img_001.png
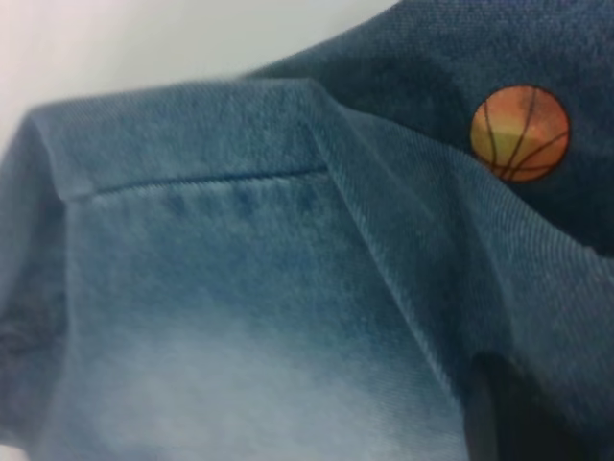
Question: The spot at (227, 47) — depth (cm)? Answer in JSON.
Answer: {"estimate_cm": 26.5}

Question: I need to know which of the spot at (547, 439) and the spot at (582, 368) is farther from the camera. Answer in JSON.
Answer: {"estimate": "spot at (582, 368)"}

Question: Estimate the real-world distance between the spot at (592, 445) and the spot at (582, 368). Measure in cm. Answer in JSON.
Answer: {"estimate_cm": 1.4}

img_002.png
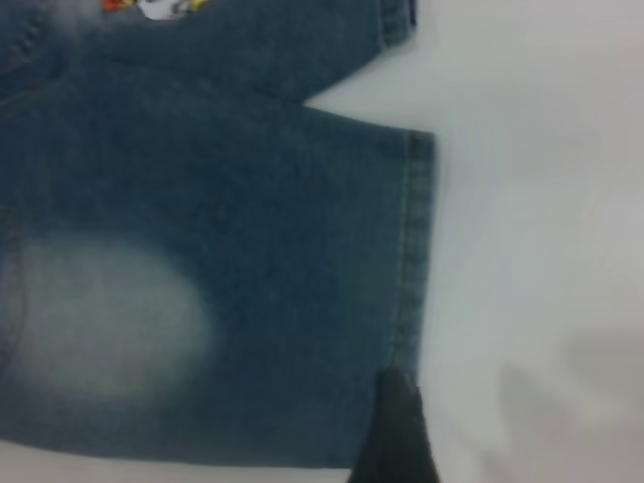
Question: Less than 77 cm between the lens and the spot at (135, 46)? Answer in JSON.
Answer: {"estimate": true}

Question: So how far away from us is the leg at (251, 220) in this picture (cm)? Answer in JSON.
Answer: {"estimate_cm": 35.1}

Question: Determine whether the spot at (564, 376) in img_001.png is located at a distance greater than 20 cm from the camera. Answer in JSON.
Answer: {"estimate": false}

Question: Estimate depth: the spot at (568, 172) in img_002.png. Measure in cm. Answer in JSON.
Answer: {"estimate_cm": 31.9}

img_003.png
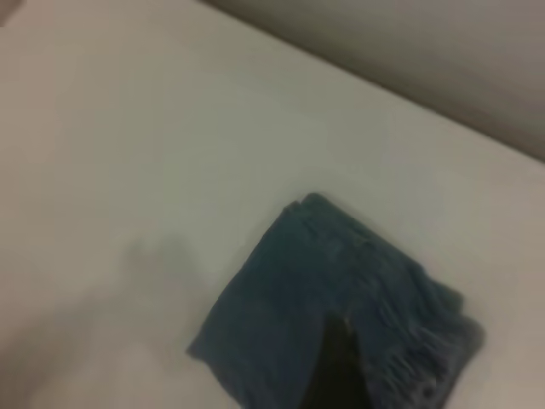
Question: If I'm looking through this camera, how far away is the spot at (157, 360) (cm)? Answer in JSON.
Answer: {"estimate_cm": 59.0}

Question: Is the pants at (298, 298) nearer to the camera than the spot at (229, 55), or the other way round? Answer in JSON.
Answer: {"estimate": "pants at (298, 298)"}

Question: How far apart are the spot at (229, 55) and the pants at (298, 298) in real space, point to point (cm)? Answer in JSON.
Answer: {"estimate_cm": 37.3}

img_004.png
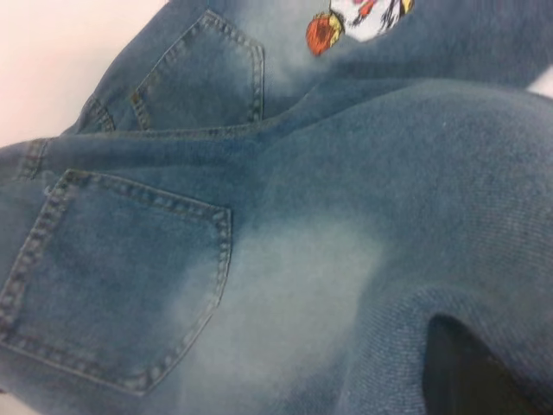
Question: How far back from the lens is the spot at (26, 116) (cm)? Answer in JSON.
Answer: {"estimate_cm": 60.1}

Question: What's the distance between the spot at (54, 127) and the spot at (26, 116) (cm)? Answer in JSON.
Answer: {"estimate_cm": 5.5}

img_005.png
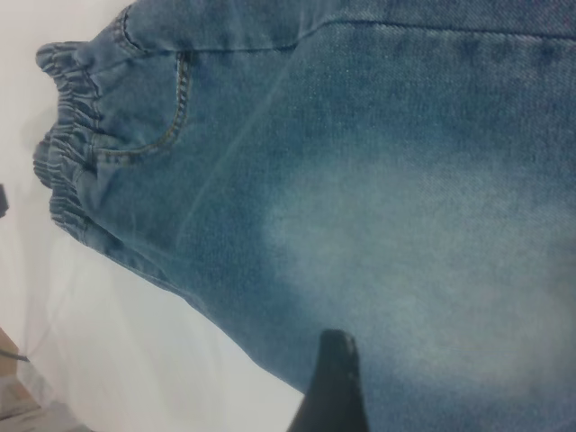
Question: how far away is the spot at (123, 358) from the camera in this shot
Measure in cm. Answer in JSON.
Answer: {"estimate_cm": 47.4}

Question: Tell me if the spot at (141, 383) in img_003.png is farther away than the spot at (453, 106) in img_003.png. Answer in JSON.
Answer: {"estimate": false}

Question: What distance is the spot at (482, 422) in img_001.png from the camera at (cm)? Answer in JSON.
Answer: {"estimate_cm": 10.7}

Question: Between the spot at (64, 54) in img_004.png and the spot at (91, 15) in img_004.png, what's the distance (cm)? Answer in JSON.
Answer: {"estimate_cm": 5.5}

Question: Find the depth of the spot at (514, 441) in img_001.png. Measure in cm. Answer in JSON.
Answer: {"estimate_cm": 8.9}

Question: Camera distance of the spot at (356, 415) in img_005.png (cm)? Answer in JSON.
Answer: {"estimate_cm": 9.0}

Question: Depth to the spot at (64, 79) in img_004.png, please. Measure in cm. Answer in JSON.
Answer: {"estimate_cm": 56.2}

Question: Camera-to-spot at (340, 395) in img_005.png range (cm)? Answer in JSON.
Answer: {"estimate_cm": 9.5}

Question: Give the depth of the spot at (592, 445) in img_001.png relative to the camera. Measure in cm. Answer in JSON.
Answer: {"estimate_cm": 10.8}

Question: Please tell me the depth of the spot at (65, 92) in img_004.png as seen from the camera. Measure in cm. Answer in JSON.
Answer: {"estimate_cm": 56.2}

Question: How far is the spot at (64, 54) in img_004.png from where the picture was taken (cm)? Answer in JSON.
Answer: {"estimate_cm": 56.2}

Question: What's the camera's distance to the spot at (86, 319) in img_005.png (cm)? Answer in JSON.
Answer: {"estimate_cm": 51.0}

